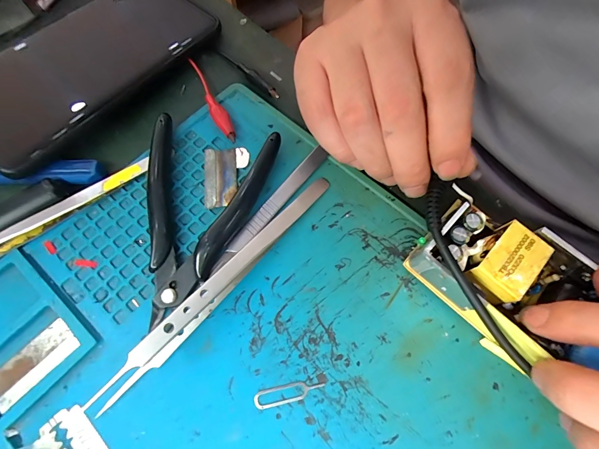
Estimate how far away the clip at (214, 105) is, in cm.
19.8
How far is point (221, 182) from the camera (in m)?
0.179
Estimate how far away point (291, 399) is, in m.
0.140
